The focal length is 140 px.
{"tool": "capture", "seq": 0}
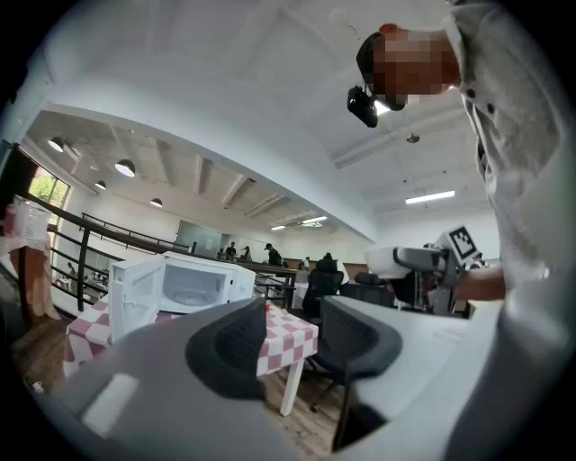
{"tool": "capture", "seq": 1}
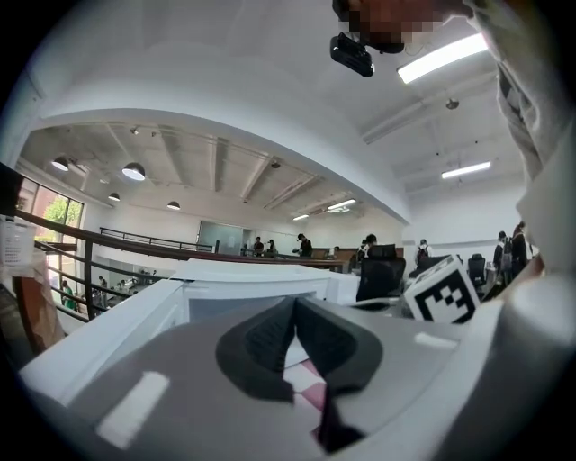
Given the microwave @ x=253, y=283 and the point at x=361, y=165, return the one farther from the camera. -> Depth comparison of the microwave @ x=253, y=283 and the point at x=361, y=165: the farther is the point at x=361, y=165.
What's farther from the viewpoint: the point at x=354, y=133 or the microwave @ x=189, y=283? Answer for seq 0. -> As for the point at x=354, y=133 and the microwave @ x=189, y=283, the farther away is the point at x=354, y=133.
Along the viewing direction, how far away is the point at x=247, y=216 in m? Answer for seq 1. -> The point at x=247, y=216 appears at a camera distance of 6.22 meters.
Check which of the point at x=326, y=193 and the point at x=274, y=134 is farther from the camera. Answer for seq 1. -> Of the point at x=326, y=193 and the point at x=274, y=134, the camera is farther from the point at x=326, y=193.
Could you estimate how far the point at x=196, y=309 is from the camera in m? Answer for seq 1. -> The point at x=196, y=309 sits 0.20 meters from the camera.
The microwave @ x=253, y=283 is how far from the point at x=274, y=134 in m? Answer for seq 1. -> The distance separating the point at x=274, y=134 and the microwave @ x=253, y=283 is roughly 1.69 meters.
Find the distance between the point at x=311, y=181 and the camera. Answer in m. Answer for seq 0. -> From where the picture was taken, the point at x=311, y=181 is about 2.60 meters away.
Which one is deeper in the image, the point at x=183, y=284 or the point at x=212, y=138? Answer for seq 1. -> Of the point at x=212, y=138 and the point at x=183, y=284, the more remote from the camera is the point at x=212, y=138.
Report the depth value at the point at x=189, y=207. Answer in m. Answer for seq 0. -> From where the picture was taken, the point at x=189, y=207 is about 5.53 meters away.
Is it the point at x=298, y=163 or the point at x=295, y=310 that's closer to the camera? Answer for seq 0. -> Of the point at x=298, y=163 and the point at x=295, y=310, the camera is closer to the point at x=295, y=310.
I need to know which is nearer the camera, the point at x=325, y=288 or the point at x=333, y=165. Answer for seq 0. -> The nearer to the camera, of the point at x=325, y=288 and the point at x=333, y=165, is the point at x=325, y=288.
